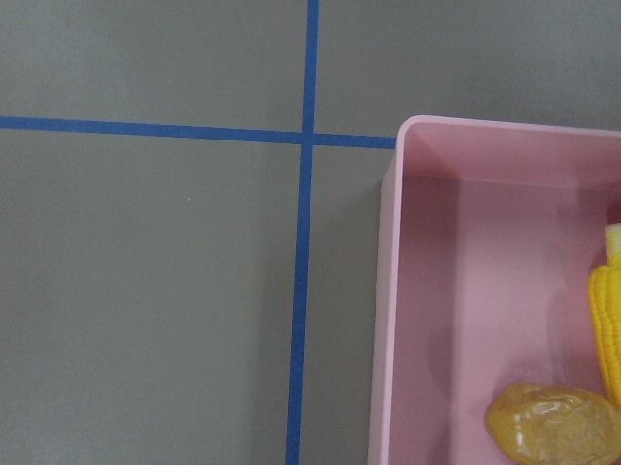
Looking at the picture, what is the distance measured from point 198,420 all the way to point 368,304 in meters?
0.158

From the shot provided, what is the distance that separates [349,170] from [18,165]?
0.873 feet

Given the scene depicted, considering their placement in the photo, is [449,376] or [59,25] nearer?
[449,376]

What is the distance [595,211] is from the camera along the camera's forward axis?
0.366 m

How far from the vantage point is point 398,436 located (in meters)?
0.345

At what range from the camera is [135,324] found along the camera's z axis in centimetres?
35.1

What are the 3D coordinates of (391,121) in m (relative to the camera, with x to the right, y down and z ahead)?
(0.066, -0.094, 0.372)

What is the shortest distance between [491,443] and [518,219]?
0.578 feet

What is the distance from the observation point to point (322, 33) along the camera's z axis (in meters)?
0.378

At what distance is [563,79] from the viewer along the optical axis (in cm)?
37.9

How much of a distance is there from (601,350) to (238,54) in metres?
0.365

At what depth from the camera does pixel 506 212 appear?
14.35 inches

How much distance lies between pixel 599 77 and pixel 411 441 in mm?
338

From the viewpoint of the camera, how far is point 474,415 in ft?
1.141

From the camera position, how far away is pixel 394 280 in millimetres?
257

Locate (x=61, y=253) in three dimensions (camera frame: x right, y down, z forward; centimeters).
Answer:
(-19.6, 1.4, 35.5)

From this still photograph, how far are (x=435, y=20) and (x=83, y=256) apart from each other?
0.347 meters

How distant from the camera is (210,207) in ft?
1.185

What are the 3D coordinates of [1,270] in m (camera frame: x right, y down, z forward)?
(-0.243, 0.028, 0.352)

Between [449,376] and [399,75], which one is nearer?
[449,376]
